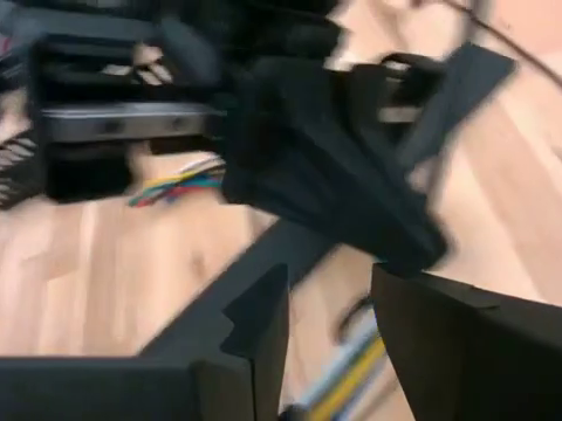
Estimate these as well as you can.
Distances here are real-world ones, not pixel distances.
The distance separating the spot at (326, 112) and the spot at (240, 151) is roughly 33 mm.
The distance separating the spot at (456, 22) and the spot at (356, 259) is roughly 236 mm.
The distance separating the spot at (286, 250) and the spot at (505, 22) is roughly 268 mm.
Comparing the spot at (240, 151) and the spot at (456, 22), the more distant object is the spot at (456, 22).
